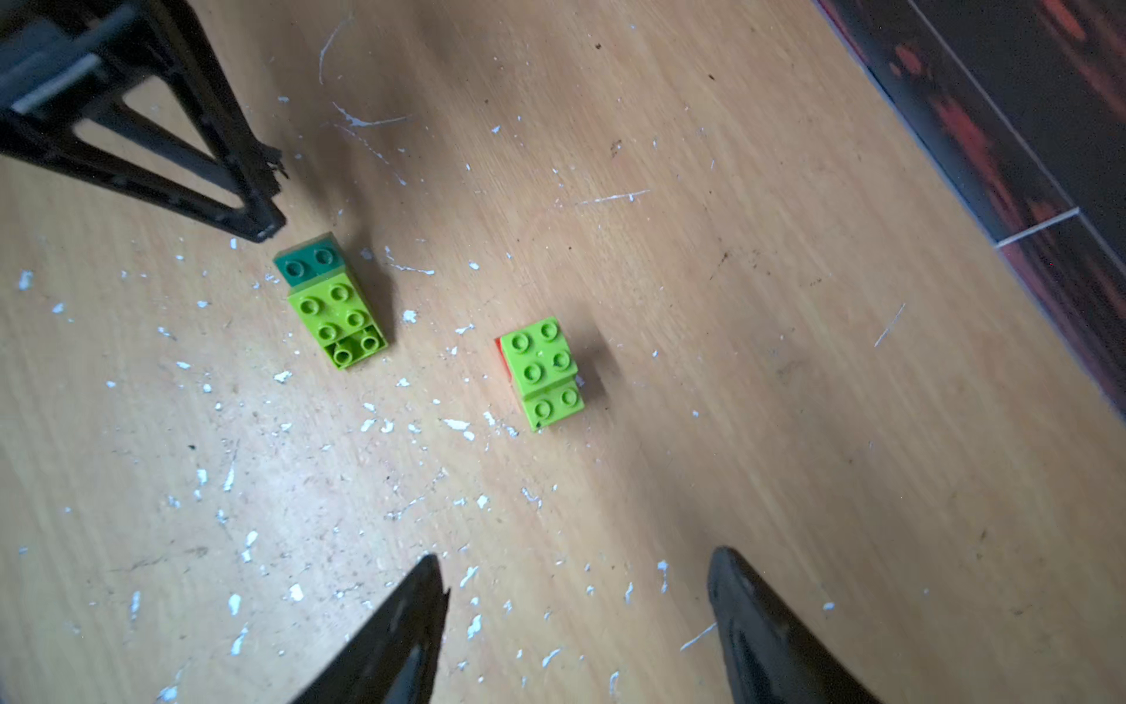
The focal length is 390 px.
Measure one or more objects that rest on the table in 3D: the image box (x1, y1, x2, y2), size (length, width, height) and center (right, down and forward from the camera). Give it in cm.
green toy brick: [497, 317, 584, 429], [4.6, 3.2, 6.2], [-1.3, 1.7, 22.9] cm
green toy brick: [288, 266, 386, 368], [4.1, 3.3, 3.8], [-12.9, -1.6, 23.4] cm

